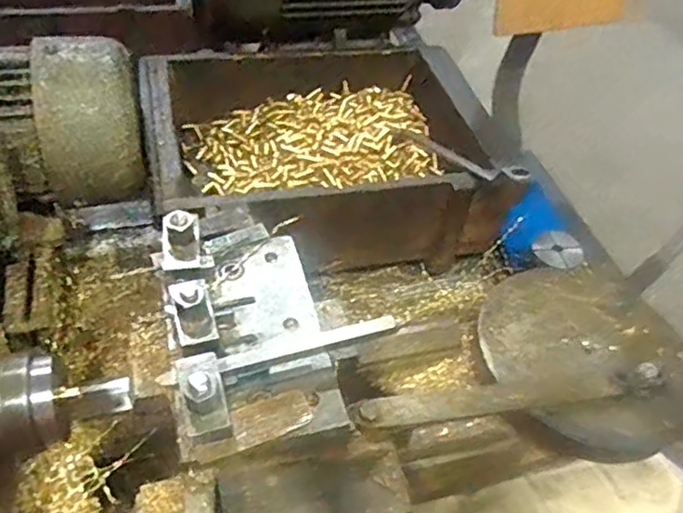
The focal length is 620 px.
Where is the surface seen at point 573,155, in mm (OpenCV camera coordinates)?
(945, -411, 2523)

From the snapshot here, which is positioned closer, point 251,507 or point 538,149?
point 251,507

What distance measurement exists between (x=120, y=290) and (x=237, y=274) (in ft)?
0.985

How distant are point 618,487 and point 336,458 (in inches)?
11.46

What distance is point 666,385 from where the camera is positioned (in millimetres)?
521

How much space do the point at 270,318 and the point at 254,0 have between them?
1.773ft

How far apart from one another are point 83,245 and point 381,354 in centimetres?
43.7

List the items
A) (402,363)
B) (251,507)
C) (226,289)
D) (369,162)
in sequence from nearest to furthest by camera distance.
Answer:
(251,507) < (226,289) < (402,363) < (369,162)

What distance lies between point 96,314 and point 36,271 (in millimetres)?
95

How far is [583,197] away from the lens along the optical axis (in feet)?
8.428

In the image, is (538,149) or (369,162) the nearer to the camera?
(369,162)

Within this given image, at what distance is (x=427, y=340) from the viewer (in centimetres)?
57.2

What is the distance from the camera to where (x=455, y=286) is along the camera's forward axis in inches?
30.27

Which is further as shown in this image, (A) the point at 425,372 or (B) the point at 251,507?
(A) the point at 425,372

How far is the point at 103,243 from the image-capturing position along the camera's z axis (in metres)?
0.783

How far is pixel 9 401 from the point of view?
1.174ft

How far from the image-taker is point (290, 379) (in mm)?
430

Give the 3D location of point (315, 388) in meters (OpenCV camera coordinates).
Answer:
(-0.018, 0.092, 0.431)

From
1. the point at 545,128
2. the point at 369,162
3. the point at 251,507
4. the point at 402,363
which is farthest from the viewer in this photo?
the point at 545,128

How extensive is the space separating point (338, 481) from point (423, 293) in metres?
0.356

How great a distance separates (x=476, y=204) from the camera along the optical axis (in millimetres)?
707

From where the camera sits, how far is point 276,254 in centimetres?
51.3

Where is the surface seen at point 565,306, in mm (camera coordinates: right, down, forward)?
(209, 46, 576)
